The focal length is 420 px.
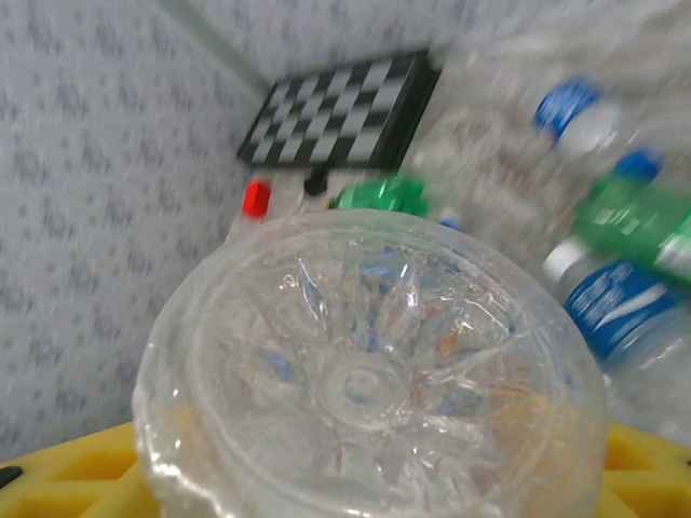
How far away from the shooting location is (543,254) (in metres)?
0.390

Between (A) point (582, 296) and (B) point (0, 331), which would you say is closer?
(A) point (582, 296)

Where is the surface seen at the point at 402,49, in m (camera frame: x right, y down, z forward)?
(0.086, -0.326, 0.650)

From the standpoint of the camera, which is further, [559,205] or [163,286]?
[163,286]

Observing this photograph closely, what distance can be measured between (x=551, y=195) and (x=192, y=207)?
1.956 ft

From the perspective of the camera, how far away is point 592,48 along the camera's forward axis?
45.3cm

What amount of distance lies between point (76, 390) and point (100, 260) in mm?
201

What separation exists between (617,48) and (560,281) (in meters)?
0.284

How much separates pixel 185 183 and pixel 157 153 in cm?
6.8

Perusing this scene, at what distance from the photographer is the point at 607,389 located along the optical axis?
12.40 inches

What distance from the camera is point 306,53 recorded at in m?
0.731

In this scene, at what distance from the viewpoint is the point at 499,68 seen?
52.3 cm

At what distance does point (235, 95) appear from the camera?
81.3 centimetres

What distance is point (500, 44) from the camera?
54.0 cm

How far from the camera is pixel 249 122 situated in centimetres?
84.4

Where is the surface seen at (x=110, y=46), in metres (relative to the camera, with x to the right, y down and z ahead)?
(-0.366, -0.329, 0.646)

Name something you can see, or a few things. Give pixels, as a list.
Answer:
- clear bottle (367,399)

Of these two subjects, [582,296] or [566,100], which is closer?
[582,296]
